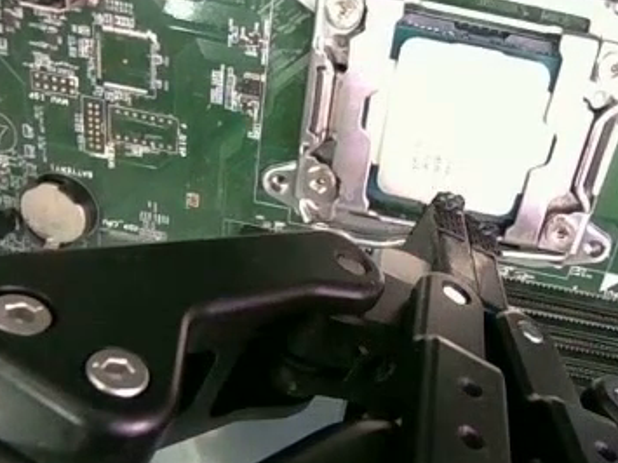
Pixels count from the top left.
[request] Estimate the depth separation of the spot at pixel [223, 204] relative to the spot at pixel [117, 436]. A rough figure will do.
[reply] 144 mm
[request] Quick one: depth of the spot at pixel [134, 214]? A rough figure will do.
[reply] 220 mm
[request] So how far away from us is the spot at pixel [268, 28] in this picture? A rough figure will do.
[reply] 188 mm
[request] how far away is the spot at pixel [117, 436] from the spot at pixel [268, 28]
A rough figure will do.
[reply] 140 mm
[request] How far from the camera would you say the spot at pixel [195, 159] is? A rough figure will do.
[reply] 208 mm
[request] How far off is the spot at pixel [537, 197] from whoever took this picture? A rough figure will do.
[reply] 184 mm
